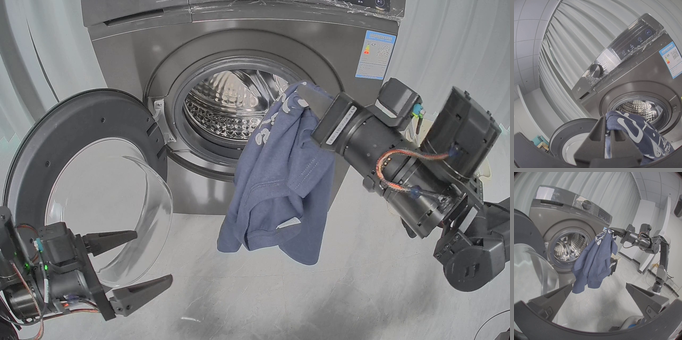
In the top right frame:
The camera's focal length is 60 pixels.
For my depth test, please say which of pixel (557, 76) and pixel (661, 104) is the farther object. Pixel (557, 76)
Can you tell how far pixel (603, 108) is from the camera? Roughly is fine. 378 mm
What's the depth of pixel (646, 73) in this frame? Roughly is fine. 184 mm
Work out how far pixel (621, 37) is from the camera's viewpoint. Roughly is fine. 182 mm
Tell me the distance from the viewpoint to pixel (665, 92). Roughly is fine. 166 mm
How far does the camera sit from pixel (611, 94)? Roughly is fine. 305 mm
